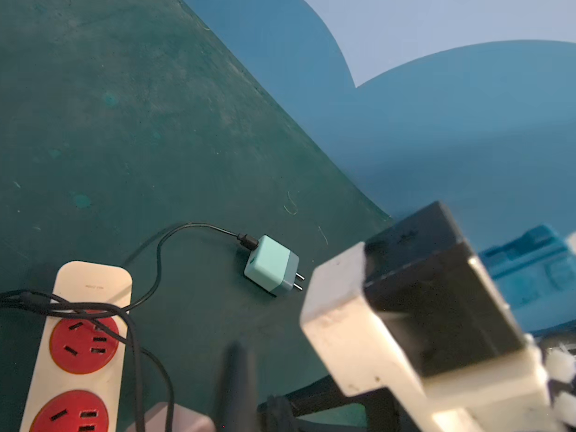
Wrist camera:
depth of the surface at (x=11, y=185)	0.208 metres
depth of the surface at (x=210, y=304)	0.261 metres
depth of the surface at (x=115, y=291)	0.201 metres
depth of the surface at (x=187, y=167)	0.309 metres
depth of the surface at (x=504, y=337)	0.071 metres
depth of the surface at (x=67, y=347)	0.169 metres
